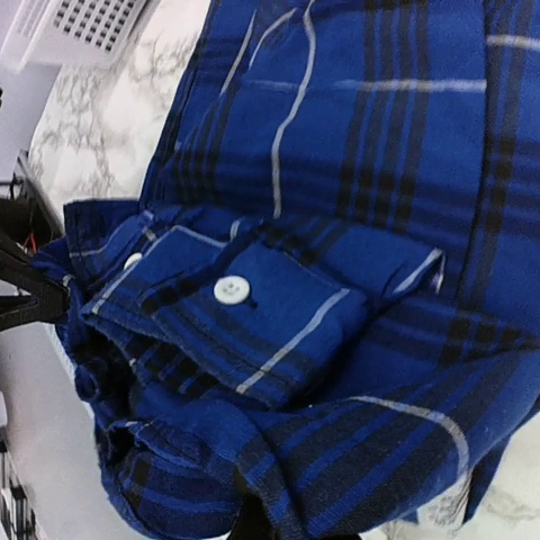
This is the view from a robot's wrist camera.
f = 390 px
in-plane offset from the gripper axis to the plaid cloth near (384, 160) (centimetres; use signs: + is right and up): 4.4, 6.0
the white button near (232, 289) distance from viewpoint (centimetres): 14.9
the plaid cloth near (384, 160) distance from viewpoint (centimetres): 15.2
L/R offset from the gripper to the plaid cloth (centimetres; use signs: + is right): 4.4
